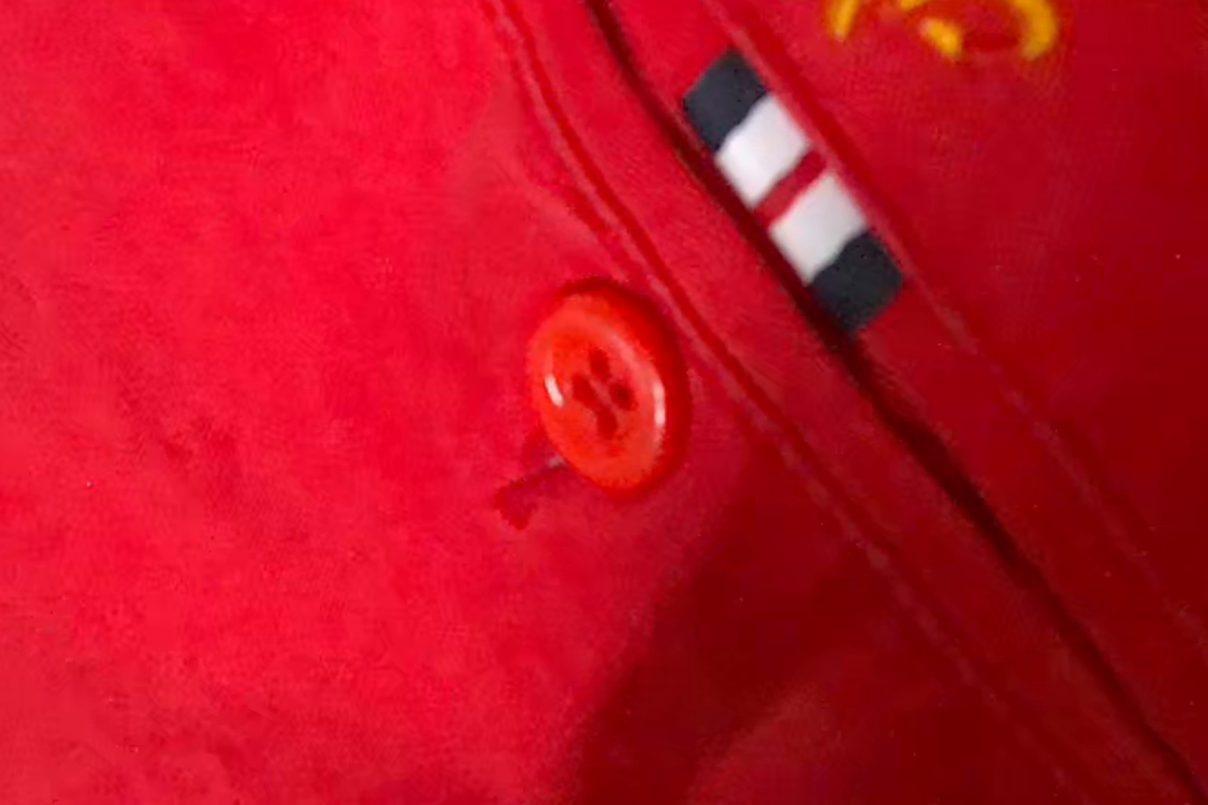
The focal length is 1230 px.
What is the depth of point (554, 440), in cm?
9.9
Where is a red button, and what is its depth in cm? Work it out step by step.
Pixel: (604, 369)
Edge pixels: (566, 292), (653, 484)
Size in pixels = √((653 − 566)² + (484 − 292)²) = 211 px
Physical size ≈ 1.6 cm
Depth = focal length × physical size / size in pixels = 1230 × 1.6 / 211 = 9.3 cm
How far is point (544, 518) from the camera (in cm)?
10.2
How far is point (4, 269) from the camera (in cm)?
12.8
